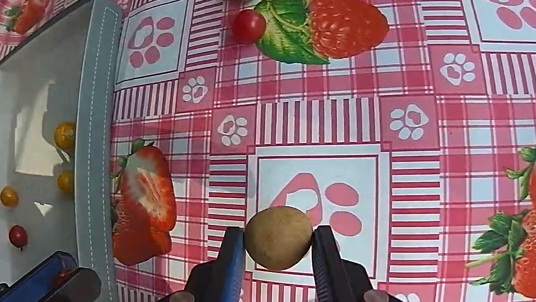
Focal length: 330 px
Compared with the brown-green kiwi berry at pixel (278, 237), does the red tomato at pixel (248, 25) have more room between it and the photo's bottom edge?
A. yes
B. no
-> A.
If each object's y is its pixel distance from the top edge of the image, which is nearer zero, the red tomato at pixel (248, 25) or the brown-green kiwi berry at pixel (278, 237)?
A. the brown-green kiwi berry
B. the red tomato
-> B.
